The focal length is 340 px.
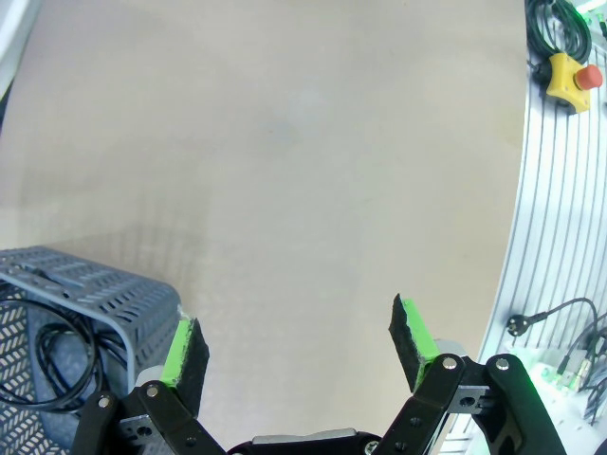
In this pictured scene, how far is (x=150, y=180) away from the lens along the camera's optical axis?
0.301 meters

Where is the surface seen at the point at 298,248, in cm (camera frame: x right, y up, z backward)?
(-0.7, -1.4, -30.9)

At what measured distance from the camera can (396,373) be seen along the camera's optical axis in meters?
0.324

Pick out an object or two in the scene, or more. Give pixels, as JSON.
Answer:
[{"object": "thin coiled cable", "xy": [52, 364]}]

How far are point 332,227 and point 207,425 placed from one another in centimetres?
25.4

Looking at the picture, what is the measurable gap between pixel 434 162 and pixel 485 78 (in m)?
0.113

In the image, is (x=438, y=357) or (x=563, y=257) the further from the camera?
(x=563, y=257)

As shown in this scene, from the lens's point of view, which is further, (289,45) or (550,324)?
(550,324)

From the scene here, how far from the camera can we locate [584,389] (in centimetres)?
40.3

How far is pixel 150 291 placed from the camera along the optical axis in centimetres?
27.1

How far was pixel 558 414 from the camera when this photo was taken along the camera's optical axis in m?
0.356

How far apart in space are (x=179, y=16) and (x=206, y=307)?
294 mm

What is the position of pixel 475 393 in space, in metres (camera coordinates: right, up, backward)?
(0.051, -0.048, -0.086)

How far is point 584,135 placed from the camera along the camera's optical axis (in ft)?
1.454

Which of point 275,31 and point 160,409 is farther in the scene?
point 275,31

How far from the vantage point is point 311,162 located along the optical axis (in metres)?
0.302

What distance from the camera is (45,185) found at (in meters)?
0.298

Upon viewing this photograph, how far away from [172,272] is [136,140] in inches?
5.22
